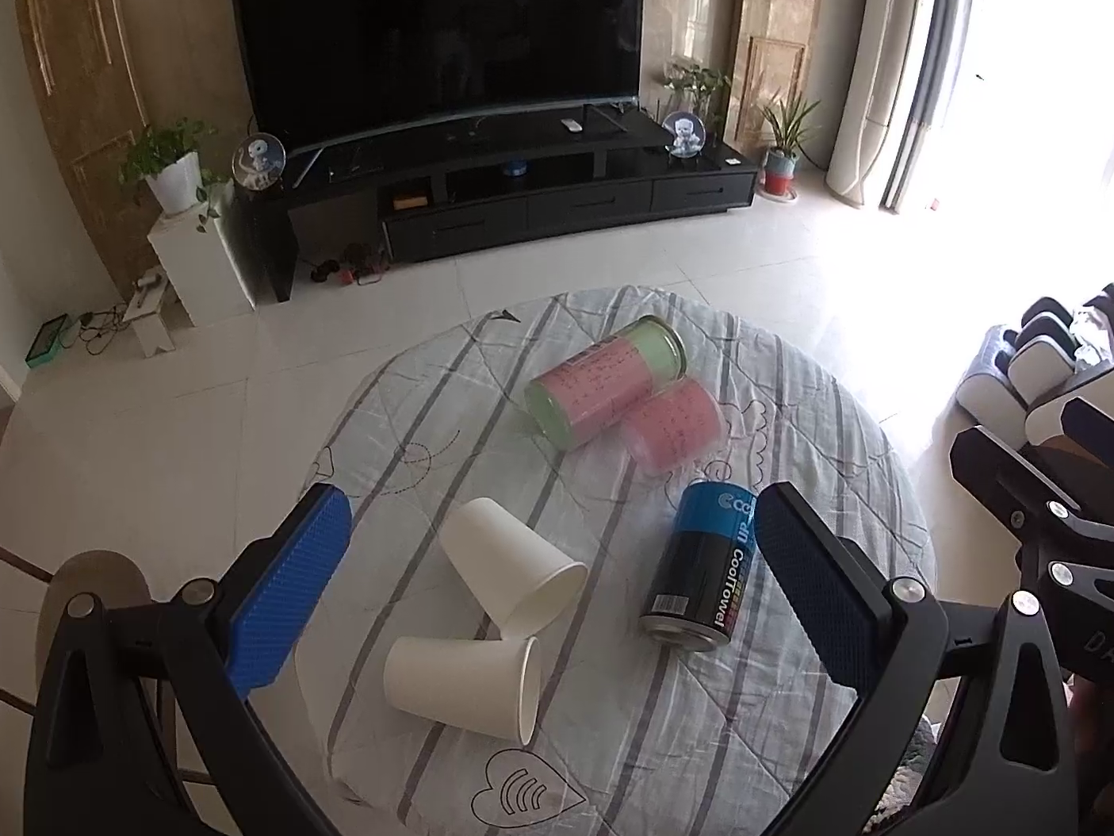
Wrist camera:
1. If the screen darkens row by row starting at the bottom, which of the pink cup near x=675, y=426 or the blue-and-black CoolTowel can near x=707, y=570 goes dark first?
the blue-and-black CoolTowel can
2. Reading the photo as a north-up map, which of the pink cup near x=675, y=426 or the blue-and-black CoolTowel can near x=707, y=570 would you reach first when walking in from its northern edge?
the pink cup
